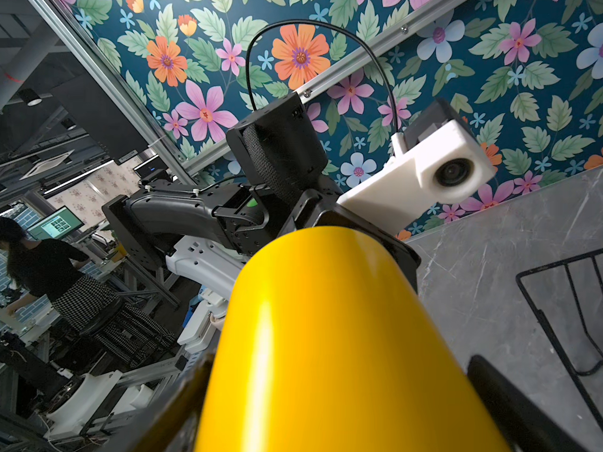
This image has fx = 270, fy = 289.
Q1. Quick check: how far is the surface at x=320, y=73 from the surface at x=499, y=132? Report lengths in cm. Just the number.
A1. 39.8

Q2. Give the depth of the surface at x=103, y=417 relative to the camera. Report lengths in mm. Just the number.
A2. 854

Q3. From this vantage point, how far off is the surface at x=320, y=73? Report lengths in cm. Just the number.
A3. 51.5

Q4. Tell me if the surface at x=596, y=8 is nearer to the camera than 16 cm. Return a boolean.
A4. false

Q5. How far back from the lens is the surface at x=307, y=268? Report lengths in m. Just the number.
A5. 0.091

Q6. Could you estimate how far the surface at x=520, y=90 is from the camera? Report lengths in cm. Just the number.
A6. 46.4

